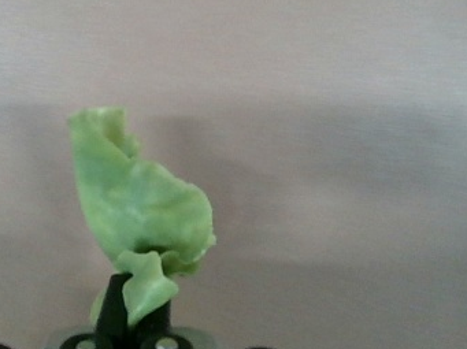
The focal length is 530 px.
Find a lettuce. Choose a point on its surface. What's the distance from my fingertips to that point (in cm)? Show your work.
Where the fingertips would meet: at (139, 322), depth ~ 16.4 cm
Lettuce: at (139, 199), depth ~ 14.2 cm
Forward = object depth - fingertip depth = 14.2 - 16.4 = -2.2 cm
Right of the fingertips ~ 0.1 cm
Down from the fingertips ~ -4.2 cm
Total distance = sqrt(forward**2 + right**2 + down**2) = sqrt((-2.2)**2 + 0.1**2 + (-4.2)**2) = 4.7 cm
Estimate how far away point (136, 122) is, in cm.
20.2
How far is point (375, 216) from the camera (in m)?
0.207
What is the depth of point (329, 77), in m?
0.203
